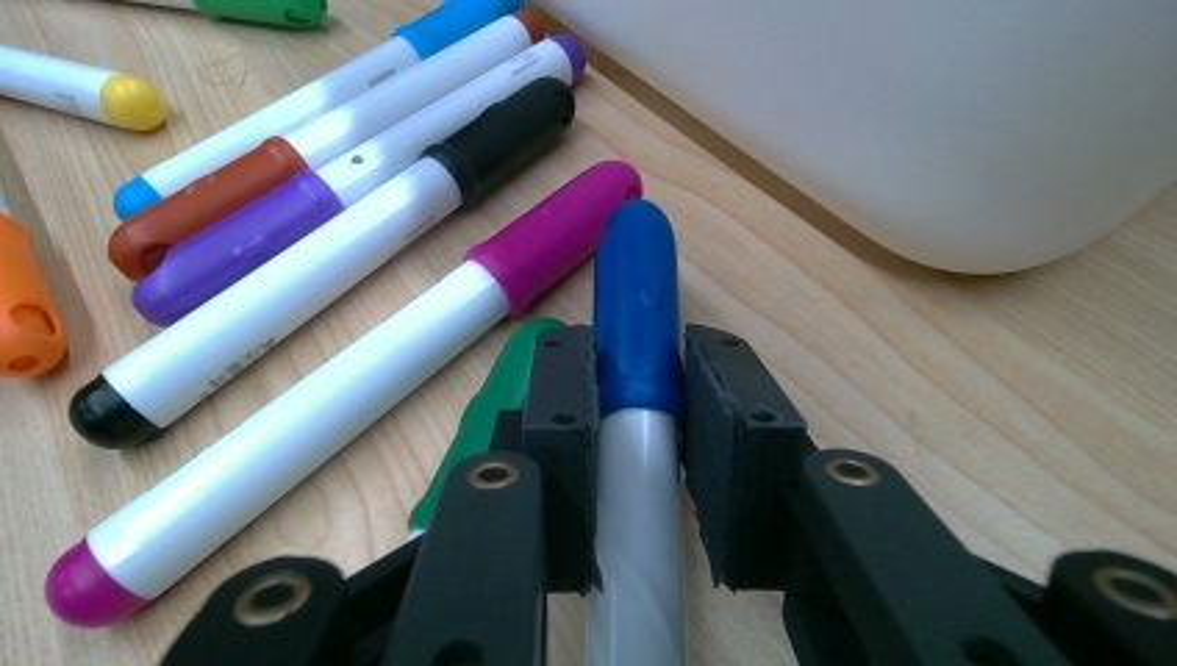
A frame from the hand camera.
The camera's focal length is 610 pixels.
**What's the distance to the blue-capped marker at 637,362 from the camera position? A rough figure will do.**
approx. 9 cm

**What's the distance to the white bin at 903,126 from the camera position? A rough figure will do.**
approx. 12 cm

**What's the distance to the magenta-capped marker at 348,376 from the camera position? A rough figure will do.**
approx. 12 cm

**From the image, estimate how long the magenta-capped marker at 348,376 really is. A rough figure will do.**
approx. 14 cm

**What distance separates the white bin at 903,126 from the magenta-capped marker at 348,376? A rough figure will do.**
approx. 12 cm

